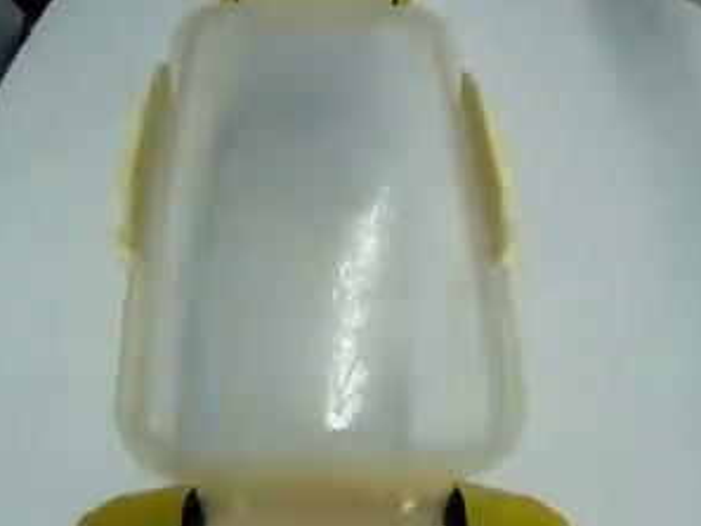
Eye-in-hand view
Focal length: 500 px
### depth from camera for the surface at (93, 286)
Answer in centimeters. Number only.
24.0

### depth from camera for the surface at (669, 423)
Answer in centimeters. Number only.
26.1

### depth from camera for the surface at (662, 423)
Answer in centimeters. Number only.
26.0

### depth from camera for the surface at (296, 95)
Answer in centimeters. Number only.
17.1

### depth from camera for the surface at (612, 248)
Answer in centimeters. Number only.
29.8

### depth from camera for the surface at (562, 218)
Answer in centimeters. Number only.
30.0

